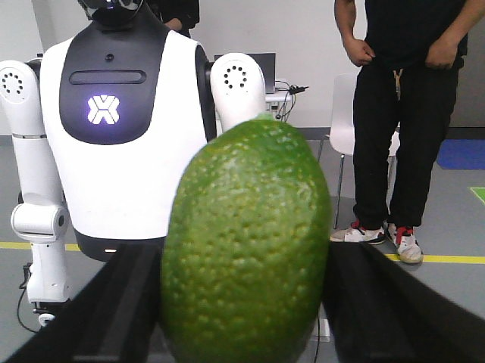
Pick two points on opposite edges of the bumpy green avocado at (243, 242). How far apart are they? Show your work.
Actual span: about 4.5 cm
Opposite edges: (168, 231), (326, 254)
Span in the image = sqrt((326 - 168)^2 + (254 - 231)^2) = 160 px
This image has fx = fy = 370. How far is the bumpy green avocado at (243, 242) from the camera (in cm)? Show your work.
Depth = focal length * actual span / span in the image = 370 * 4.5 / 160 = 10.4 cm
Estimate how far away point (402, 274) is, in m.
0.100
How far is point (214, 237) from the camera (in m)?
0.099
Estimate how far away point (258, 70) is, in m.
0.691
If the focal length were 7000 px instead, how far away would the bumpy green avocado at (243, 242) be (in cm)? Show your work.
Depth = focal length * actual span / span in the image = 7000 * 4.5 / 160 = 196.9 cm
